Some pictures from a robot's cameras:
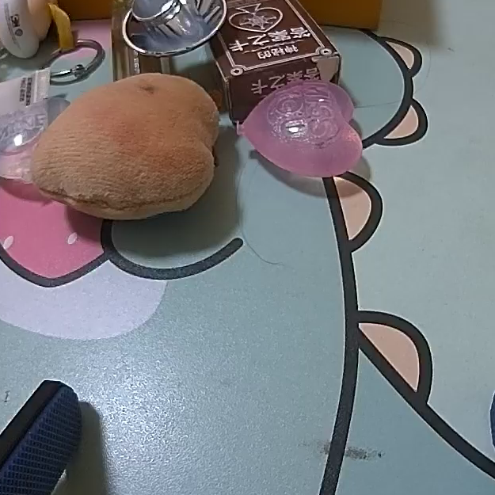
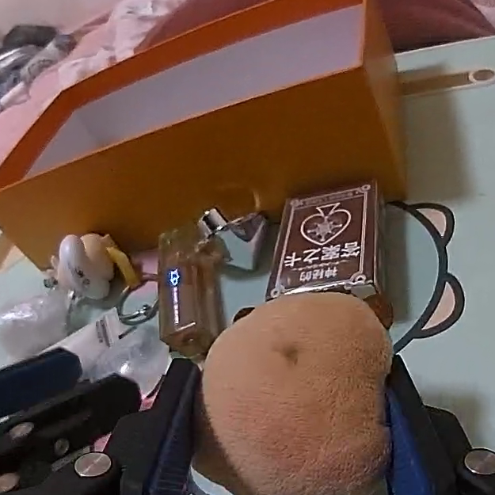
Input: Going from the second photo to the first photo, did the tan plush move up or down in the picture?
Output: up
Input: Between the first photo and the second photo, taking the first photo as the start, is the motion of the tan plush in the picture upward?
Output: no
